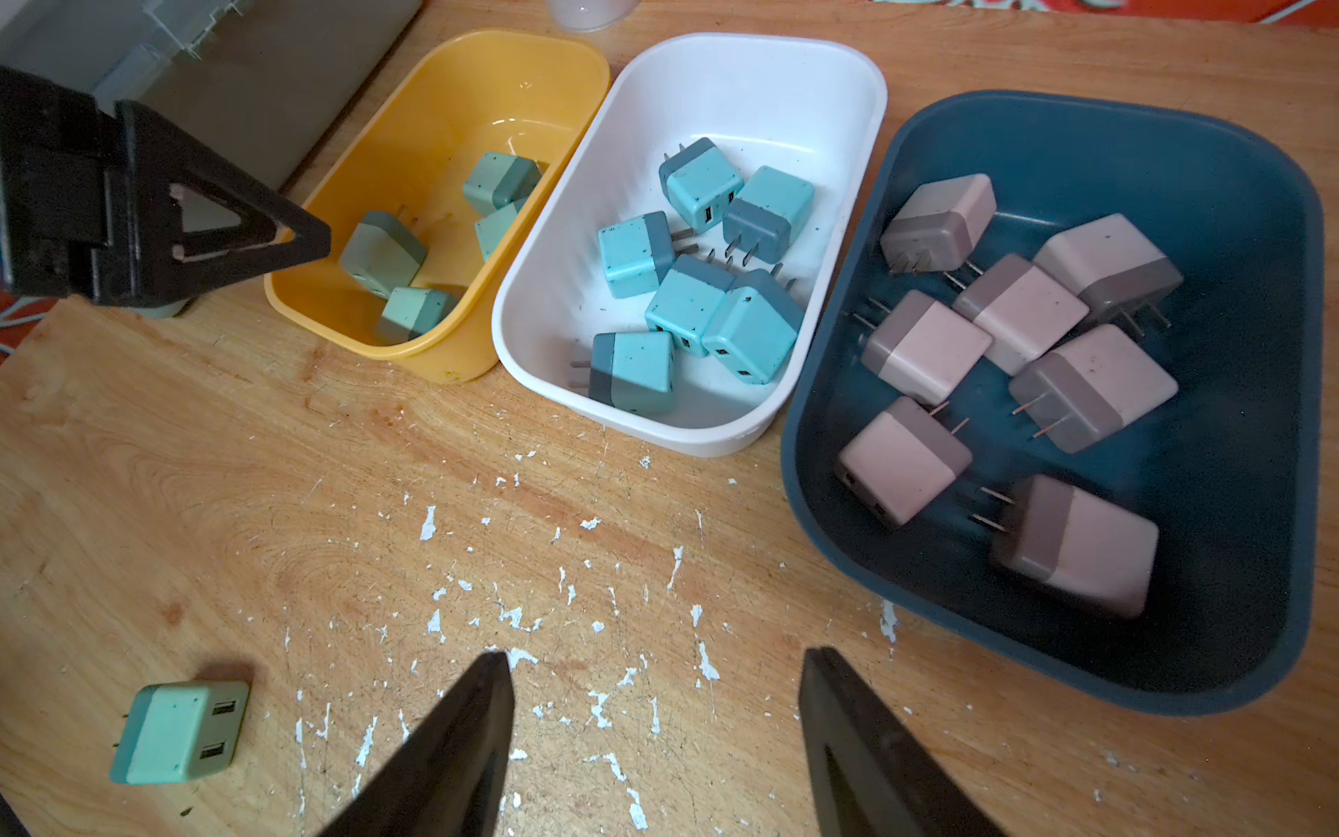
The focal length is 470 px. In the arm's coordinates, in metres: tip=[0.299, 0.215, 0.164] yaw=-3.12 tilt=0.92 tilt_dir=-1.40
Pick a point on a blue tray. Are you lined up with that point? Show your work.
Blue tray: at (1211, 466)
Going straight down, the gripper lands at: (714, 659)
Gap right in the image ≈ 0.200 m
Gap up in the image ≈ 0.066 m
Image right, in the arm's axes = (cos(yaw), sin(yaw)) = (cos(-3.12), sin(-3.12)) = (-1.000, -0.022)
Image up, in the arm's axes = (-sin(yaw), cos(yaw)) = (0.022, -1.000)
Move = gap right × image right + gap up × image up = 0.200 × (-1.000, -0.022) + 0.066 × (0.022, -1.000) = (-0.199, -0.070) m
Goal = tip + move = (0.299, 0.215) + (-0.199, -0.070) = (0.100, 0.145) m
Length of the move = √((-0.199)² + (-0.070)²) = 0.211 m
Lined up (within 0.02 m)? 0.211 ≥ 0.02, so no
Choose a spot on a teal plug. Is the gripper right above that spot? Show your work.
Teal plug: at (699, 178)
Going straight down, the gripper lands at: (714, 659)
Gap right in the image ≈ 0.005 m (measured parallel to the ground, though from here the point appears left of the landing spot)
Gap up in the image ≈ 0.260 m
Image right, in the arm's axes = (cos(yaw), sin(yaw)) = (cos(-3.12), sin(-3.12)) = (-1.000, -0.022)
Image up, in the arm's axes = (-sin(yaw), cos(yaw)) = (0.022, -1.000)
Move = gap right × image right + gap up × image up = 0.005 × (-1.000, -0.022) + 0.260 × (0.022, -1.000) = (0.001, -0.260) m
Goal = tip + move = (0.299, 0.215) + (0.001, -0.260) = (0.300, -0.045) m
Length of the move = √(0.001² + (-0.260)²) = 0.260 m
Lined up (within 0.02 m)? 0.260 ≥ 0.02, so no
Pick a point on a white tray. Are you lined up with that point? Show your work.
White tray: at (788, 100)
Going straight down, the gripper lands at: (714, 659)
Gap right in the image ≈ 0.064 m
Gap up in the image ≈ 0.298 m
Image right, in the arm's axes = (cos(yaw), sin(yaw)) = (cos(-3.12), sin(-3.12)) = (-1.000, -0.022)
Image up, in the arm's axes = (-sin(yaw), cos(yaw)) = (0.022, -1.000)
Move = gap right × image right + gap up × image up = 0.064 × (-1.000, -0.022) + 0.298 × (0.022, -1.000) = (-0.057, -0.299) m
Goal = tip + move = (0.299, 0.215) + (-0.057, -0.299) = (0.242, -0.084) m
Length of the move = √((-0.057)² + (-0.299)²) = 0.304 m
Lined up (within 0.02 m)? 0.304 ≥ 0.02, so no
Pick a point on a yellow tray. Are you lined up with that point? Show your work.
Yellow tray: at (499, 91)
Going straight down, the gripper lands at: (714, 659)
Gap right in the image ≈ -0.156 m
Gap up in the image ≈ 0.387 m
Image right, in the arm's axes = (cos(yaw), sin(yaw)) = (cos(-3.12), sin(-3.12)) = (-1.000, -0.022)
Image up, in the arm's axes = (-sin(yaw), cos(yaw)) = (0.022, -1.000)
Move = gap right × image right + gap up × image up = -0.156 × (-1.000, -0.022) + 0.387 × (0.022, -1.000) = (0.165, -0.384) m
Goal = tip + move = (0.299, 0.215) + (0.165, -0.384) = (0.464, -0.169) m
Length of the move = √(0.165² + (-0.384)²) = 0.418 m
Lined up (within 0.02 m)? 0.418 ≥ 0.02, so no
